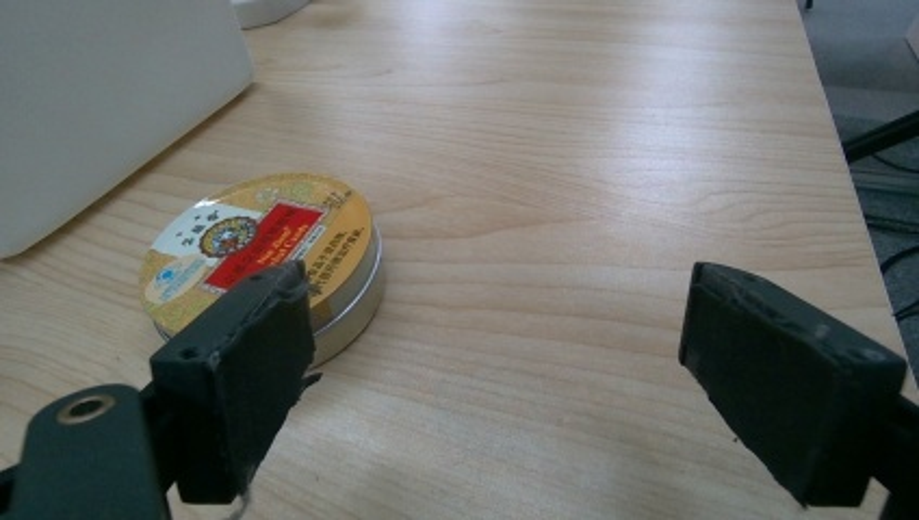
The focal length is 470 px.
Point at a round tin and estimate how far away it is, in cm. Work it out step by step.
Position in the image: (285, 217)
Opposite edges: (157, 238), (382, 285)
Size in pixels = √((382 − 157)² + (285 − 238)²) = 230 px
Actual size ≈ 7.3 cm
Distance = focal length × actual size / size in pixels = 470 × 7.3 / 230 = 14.9 cm
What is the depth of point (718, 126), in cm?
20.2
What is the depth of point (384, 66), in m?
0.27
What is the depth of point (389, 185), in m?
0.19
